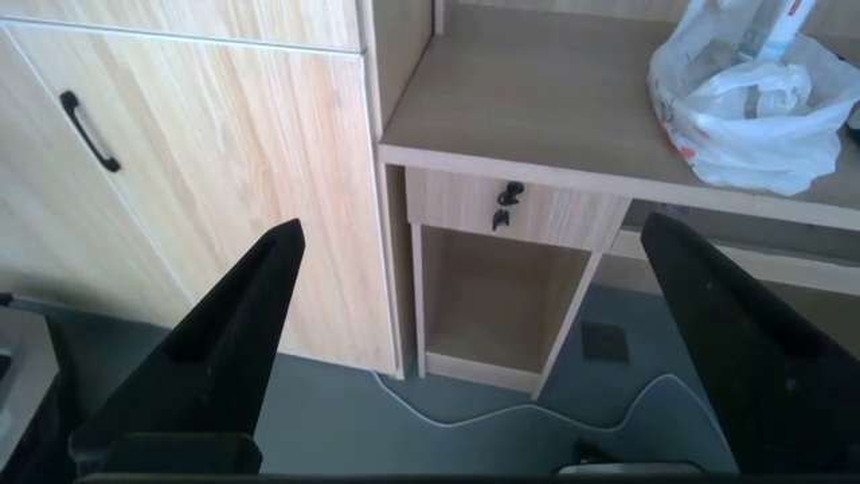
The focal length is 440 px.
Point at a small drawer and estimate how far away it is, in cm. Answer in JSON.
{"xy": [562, 217], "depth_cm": 59.2}
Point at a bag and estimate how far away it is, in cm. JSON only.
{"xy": [754, 114], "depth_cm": 47.9}
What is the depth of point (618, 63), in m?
0.68
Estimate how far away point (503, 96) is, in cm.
62.3
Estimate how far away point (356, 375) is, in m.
1.07
